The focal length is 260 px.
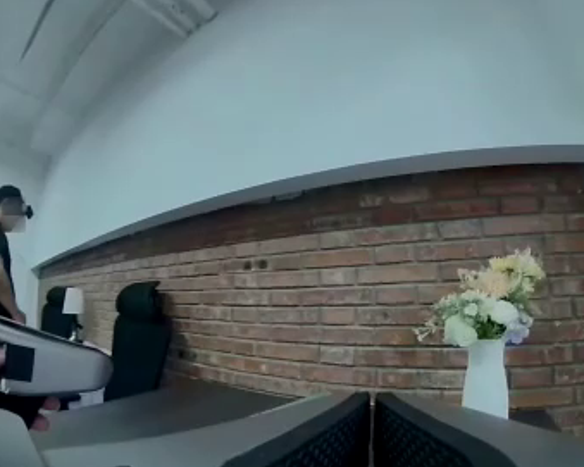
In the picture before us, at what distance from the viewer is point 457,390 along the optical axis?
0.502 meters

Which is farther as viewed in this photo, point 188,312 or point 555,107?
point 188,312

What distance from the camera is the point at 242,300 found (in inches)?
37.22

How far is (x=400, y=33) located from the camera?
0.717m

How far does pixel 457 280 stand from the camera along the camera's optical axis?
57.5 cm

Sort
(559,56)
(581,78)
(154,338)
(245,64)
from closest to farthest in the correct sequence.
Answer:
(581,78) → (559,56) → (154,338) → (245,64)

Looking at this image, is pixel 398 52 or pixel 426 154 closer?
pixel 426 154

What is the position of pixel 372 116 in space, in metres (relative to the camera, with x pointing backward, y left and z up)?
(-0.681, -0.208, 0.333)

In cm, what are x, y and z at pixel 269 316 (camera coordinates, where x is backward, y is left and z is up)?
(-86.7, 8.2, -27.2)

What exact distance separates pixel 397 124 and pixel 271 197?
0.512 m

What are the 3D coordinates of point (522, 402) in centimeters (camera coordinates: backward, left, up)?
(-39.6, -55.1, -42.7)

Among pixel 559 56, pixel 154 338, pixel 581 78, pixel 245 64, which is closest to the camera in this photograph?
pixel 581 78

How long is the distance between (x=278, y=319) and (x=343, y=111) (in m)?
0.678

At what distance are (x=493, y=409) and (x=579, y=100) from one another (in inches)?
31.14

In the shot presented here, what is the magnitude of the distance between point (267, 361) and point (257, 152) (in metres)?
0.683

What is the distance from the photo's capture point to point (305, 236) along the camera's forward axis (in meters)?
0.860

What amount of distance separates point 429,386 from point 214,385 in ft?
2.497

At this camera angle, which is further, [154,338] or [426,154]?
[154,338]

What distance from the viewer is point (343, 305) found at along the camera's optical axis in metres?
0.734

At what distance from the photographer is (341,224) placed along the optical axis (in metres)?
0.800

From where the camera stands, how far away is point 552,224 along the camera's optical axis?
1.521ft

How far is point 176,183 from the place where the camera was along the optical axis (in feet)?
3.603

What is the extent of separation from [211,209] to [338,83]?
25.60 inches
